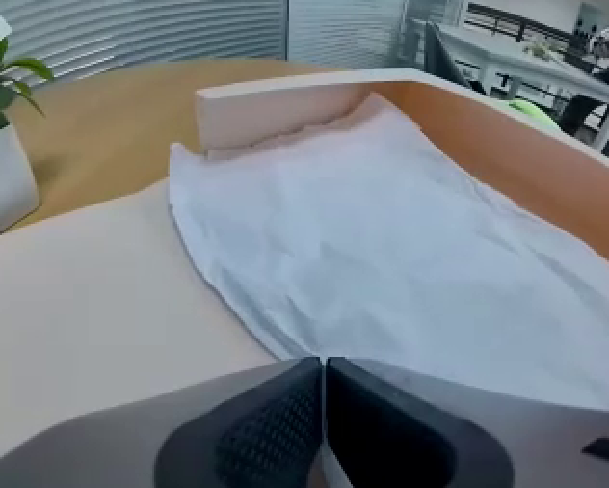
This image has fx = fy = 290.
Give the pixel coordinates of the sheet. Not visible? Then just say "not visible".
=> column 419, row 249
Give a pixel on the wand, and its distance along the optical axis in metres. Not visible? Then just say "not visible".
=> not visible
